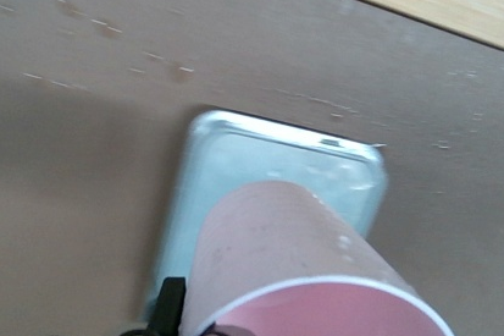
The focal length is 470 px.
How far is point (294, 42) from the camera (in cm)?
34.0
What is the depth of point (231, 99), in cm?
34.8
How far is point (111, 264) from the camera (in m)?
0.379
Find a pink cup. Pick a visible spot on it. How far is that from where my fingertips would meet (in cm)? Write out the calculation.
Where the fingertips would meet: pixel (187, 323), depth ≈ 16.4 cm
Pink cup: pixel (282, 270), depth ≈ 11.3 cm
Ahead = object depth - fingertip depth = 11.3 - 16.4 = -5.1 cm
Right of the fingertips ≈ 2.6 cm
Down from the fingertips ≈ -3.2 cm
Total distance = √(ahead² + right² + down²) = √((-5.1)² + 2.6² + (-3.2)²) = 6.6 cm
